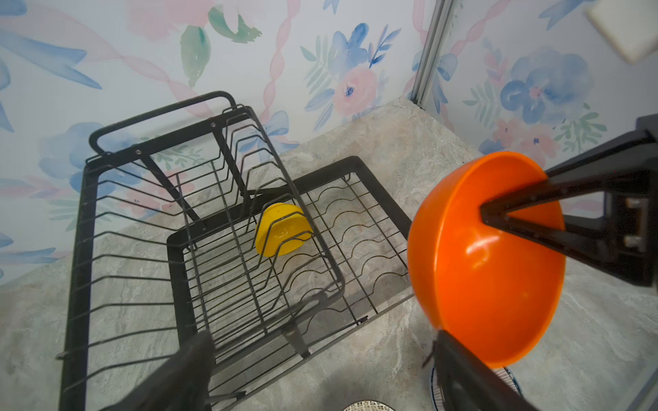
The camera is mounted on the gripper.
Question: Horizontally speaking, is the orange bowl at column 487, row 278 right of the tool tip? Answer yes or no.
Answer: Yes.

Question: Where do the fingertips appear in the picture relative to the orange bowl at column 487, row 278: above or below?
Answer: Below.

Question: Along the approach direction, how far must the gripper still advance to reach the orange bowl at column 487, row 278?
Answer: 66 mm.

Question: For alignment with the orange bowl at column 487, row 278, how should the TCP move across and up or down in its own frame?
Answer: Right 121 mm and down 28 mm.

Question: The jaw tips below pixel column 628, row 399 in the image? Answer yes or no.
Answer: No.

